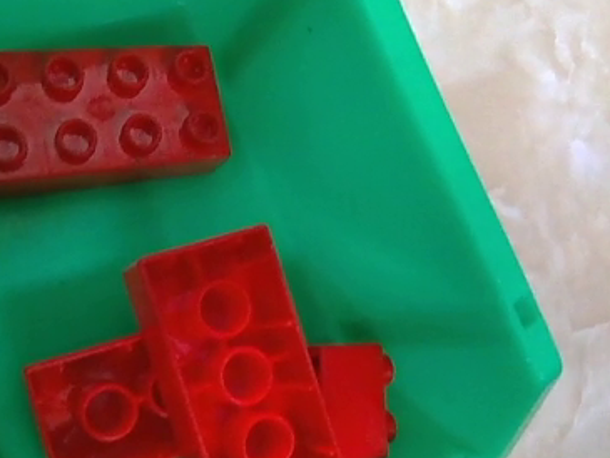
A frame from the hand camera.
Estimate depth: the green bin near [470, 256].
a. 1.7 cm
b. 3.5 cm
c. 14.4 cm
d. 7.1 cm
c. 14.4 cm
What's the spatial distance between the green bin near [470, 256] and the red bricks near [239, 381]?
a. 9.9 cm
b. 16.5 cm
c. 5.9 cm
c. 5.9 cm
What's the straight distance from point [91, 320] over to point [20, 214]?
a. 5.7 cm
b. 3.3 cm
b. 3.3 cm
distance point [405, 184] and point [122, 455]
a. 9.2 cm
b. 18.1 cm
a. 9.2 cm
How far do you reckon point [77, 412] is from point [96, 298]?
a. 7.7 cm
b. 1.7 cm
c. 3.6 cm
c. 3.6 cm
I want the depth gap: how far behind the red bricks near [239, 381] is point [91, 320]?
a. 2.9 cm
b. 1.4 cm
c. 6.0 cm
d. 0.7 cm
a. 2.9 cm
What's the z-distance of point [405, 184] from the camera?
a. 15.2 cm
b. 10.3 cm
a. 15.2 cm
